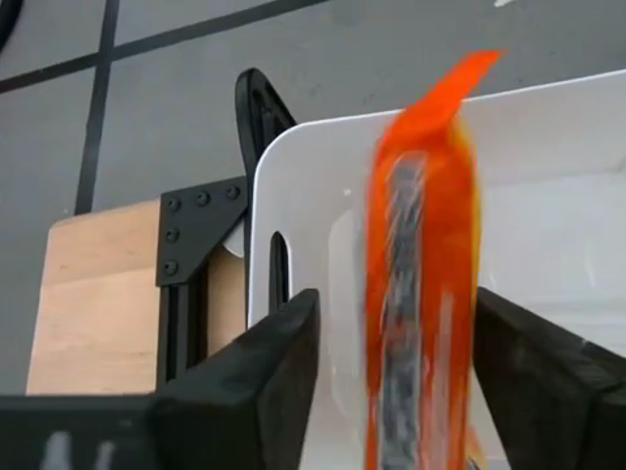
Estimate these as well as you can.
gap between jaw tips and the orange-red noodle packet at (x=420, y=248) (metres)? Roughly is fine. My estimate: 0.02 m.
